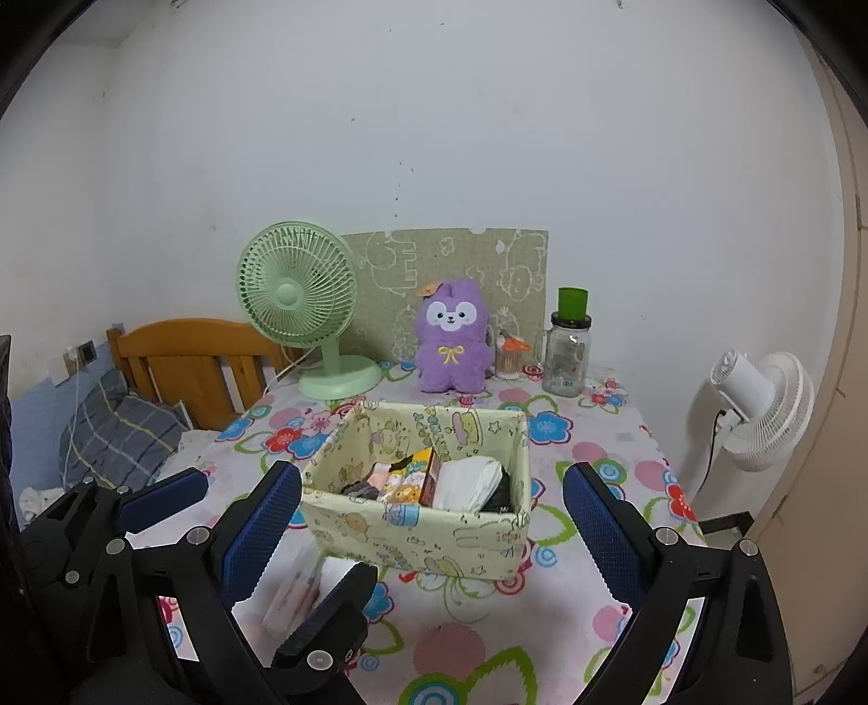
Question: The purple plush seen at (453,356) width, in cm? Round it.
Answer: about 12 cm

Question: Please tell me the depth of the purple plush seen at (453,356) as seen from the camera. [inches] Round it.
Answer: about 23 in

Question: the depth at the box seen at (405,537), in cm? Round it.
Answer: about 25 cm

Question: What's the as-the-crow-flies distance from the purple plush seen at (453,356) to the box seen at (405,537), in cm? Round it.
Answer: about 37 cm

